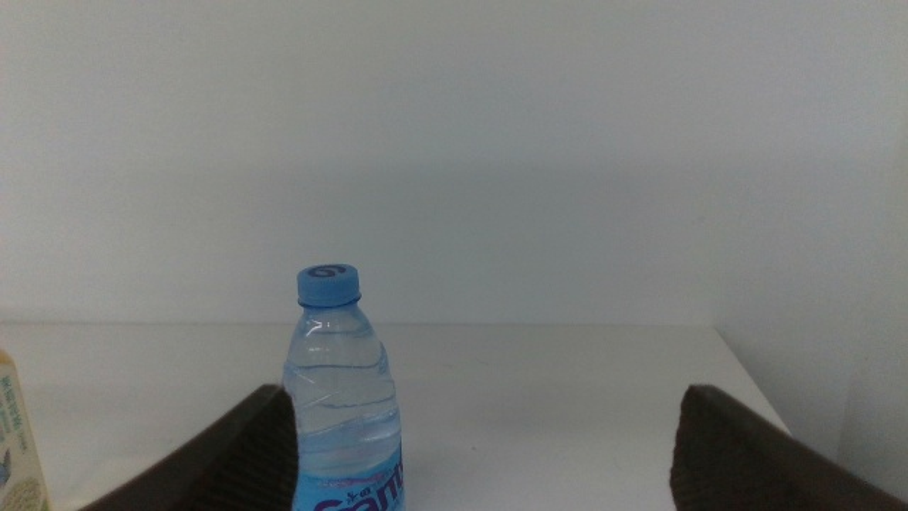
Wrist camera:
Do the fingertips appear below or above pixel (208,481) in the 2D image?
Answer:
The fingertips appear above pixel (208,481) in the 2D image.
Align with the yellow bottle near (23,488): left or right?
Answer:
Pretty sure it's left.
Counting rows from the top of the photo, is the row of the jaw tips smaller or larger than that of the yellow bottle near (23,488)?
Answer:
The row number is smaller for the jaw tips.
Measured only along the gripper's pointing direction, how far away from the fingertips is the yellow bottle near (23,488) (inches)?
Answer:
Around 7.1 in forward.
